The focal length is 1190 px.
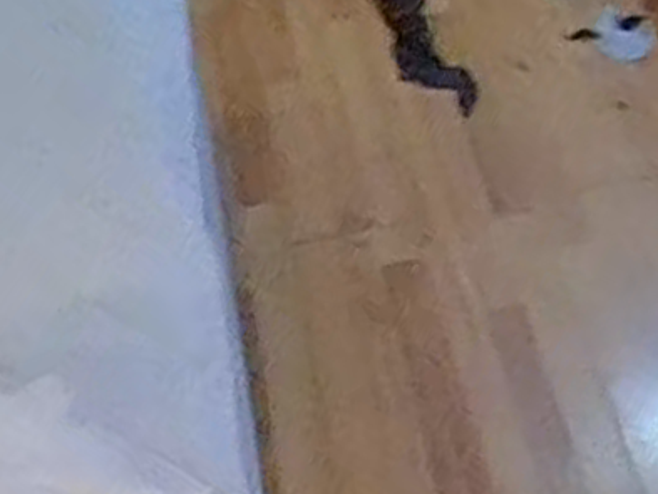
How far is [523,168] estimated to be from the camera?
1.99 metres

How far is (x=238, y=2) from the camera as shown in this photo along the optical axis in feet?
7.41

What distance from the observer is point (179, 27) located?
5.299ft

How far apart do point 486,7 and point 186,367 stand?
1227 millimetres

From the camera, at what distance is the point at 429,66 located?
2157 mm

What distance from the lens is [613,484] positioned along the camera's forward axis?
162.9 cm

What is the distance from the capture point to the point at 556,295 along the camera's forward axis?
182.8 cm

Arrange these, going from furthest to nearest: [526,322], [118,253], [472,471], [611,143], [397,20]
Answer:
1. [397,20]
2. [611,143]
3. [526,322]
4. [472,471]
5. [118,253]

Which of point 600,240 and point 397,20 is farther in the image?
point 397,20

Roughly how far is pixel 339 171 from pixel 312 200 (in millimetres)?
76

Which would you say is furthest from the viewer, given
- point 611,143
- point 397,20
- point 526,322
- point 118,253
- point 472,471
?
point 397,20

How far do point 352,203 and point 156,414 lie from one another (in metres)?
0.98

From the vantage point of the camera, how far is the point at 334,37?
223.2cm

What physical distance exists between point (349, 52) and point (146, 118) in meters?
0.91

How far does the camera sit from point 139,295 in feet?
3.94

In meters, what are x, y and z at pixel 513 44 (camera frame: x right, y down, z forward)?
(0.337, -0.371, 2.155)

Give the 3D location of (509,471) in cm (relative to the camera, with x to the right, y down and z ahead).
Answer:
(24.9, 30.8, 163.4)

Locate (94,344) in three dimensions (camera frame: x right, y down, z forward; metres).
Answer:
(-0.218, 0.090, 1.140)

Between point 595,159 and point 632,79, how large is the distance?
262 mm

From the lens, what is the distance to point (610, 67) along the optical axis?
2182 millimetres

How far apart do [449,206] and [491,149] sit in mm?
140

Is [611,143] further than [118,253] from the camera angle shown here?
Yes

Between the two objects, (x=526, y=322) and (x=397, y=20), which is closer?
(x=526, y=322)
